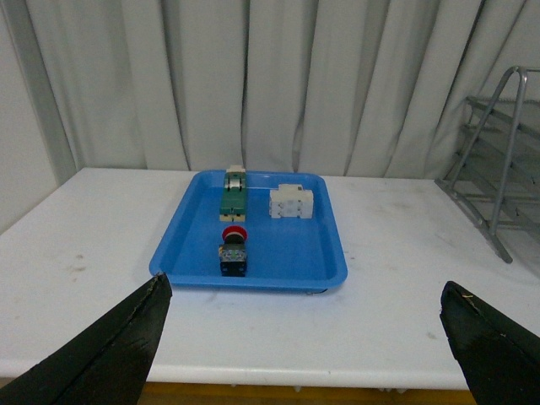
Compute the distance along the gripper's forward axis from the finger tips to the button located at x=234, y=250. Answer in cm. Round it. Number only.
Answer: 30
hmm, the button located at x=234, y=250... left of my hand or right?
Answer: left
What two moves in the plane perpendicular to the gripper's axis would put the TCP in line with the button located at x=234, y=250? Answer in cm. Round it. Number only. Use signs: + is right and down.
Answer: -6, 22
